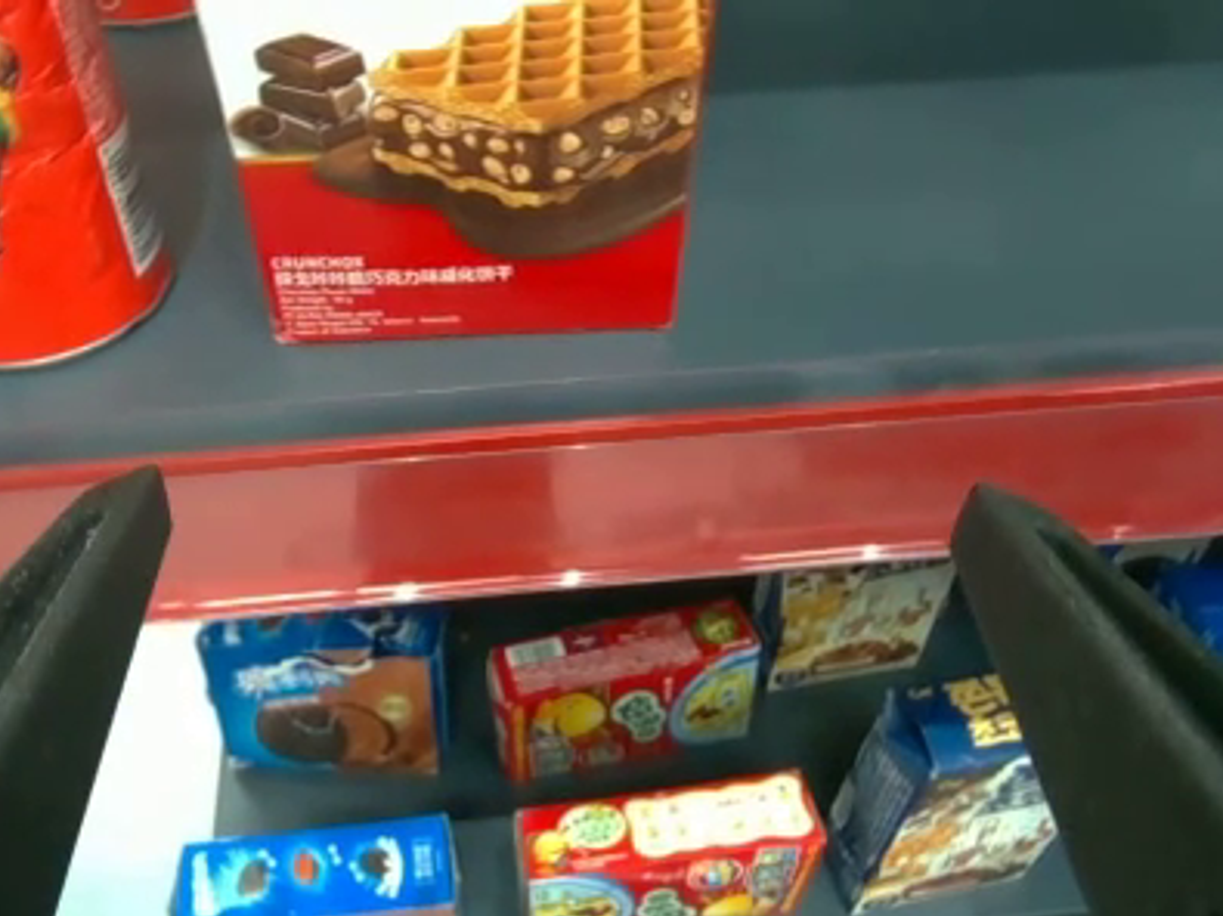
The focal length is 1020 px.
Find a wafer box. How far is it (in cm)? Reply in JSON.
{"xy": [462, 134], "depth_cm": 20.2}
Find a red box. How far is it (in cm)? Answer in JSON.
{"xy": [682, 855], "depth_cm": 48.1}
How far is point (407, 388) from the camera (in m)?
0.228
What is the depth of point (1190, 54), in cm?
32.4
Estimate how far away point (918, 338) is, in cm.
23.3
